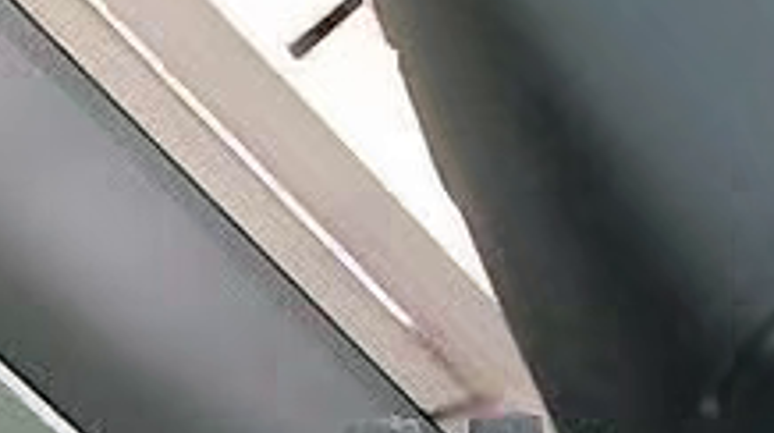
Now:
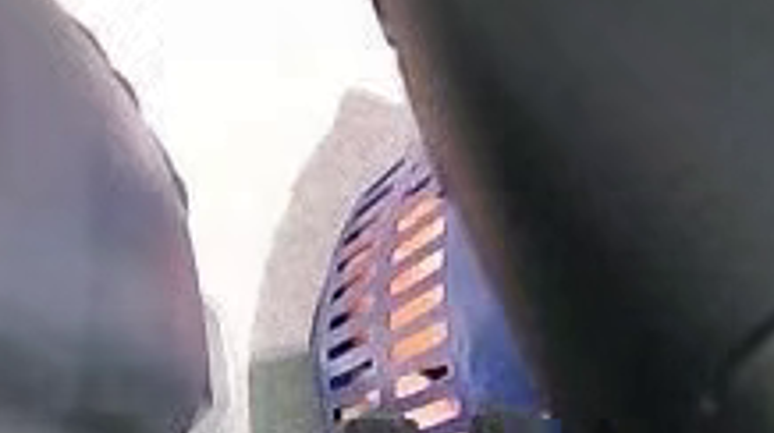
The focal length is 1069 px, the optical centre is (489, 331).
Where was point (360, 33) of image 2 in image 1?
out of view
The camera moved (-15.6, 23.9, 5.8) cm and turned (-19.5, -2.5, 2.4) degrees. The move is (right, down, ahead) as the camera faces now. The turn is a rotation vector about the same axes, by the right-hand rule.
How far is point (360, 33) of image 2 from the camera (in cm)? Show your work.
Match in image 1: out of view, so can't triangulate
Depth by eye ≈ 60.6 cm
